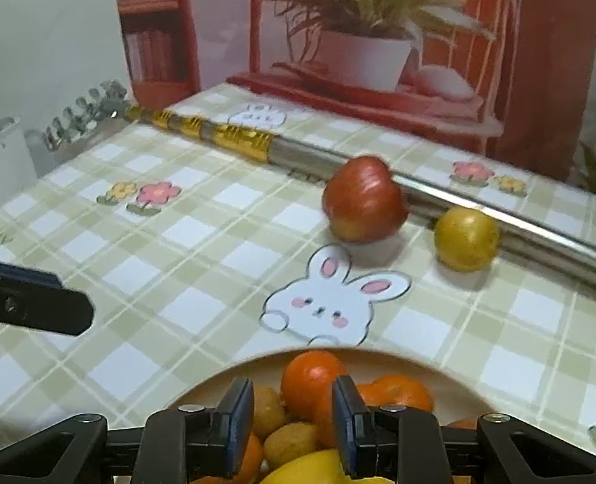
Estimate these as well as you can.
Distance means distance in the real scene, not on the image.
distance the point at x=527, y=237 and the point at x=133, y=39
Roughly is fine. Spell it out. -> eight hundred forty-seven millimetres
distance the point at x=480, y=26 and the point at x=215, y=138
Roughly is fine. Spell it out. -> three hundred ninety-two millimetres
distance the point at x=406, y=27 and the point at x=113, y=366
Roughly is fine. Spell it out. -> five hundred eighty-nine millimetres
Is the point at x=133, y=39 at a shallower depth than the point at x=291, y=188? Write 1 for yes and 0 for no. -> 0
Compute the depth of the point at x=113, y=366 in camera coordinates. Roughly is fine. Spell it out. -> two hundred seventy-eight millimetres
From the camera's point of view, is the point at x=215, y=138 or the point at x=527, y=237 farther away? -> the point at x=215, y=138
